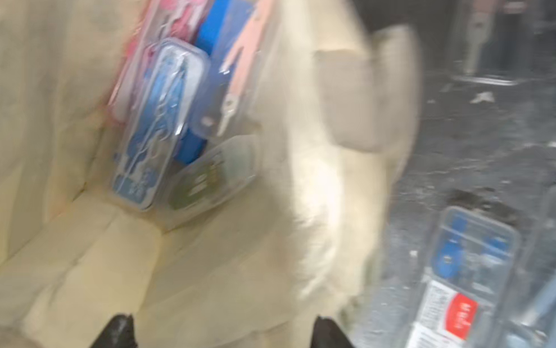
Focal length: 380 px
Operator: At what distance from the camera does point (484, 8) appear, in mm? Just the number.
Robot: 272
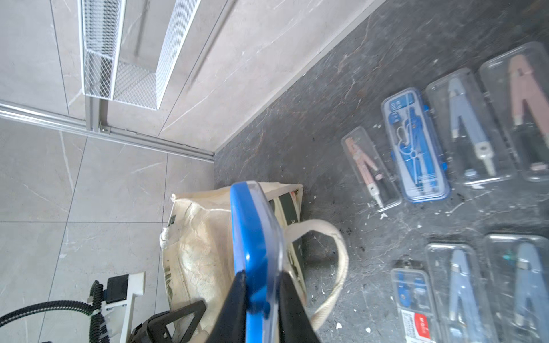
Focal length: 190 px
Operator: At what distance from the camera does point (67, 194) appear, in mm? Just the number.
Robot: 576
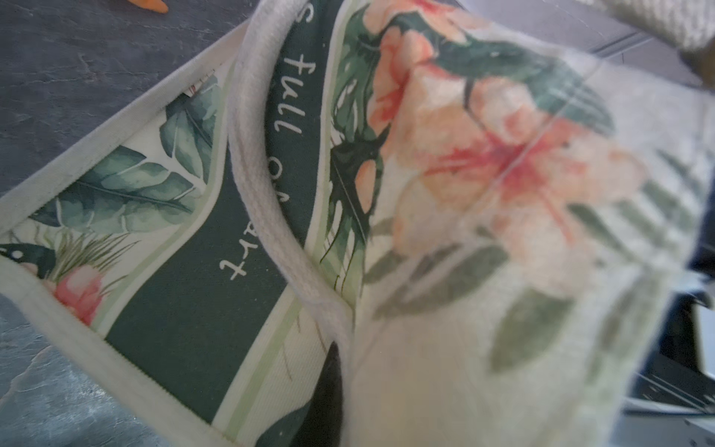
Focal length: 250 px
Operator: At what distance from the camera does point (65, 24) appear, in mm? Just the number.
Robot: 201
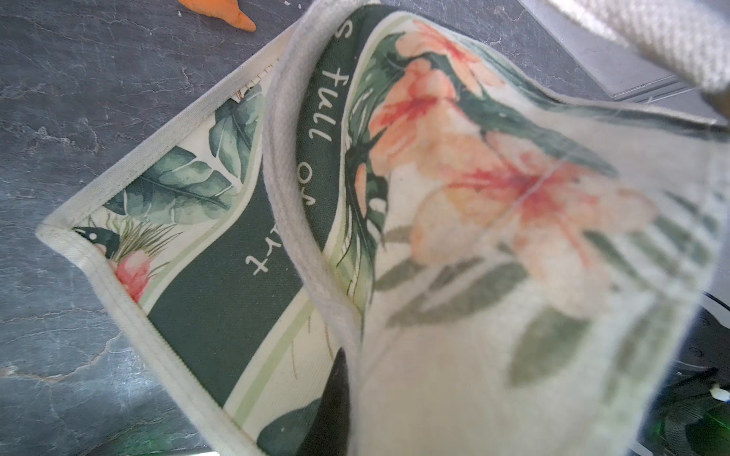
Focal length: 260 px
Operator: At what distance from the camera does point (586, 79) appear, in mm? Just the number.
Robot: 597
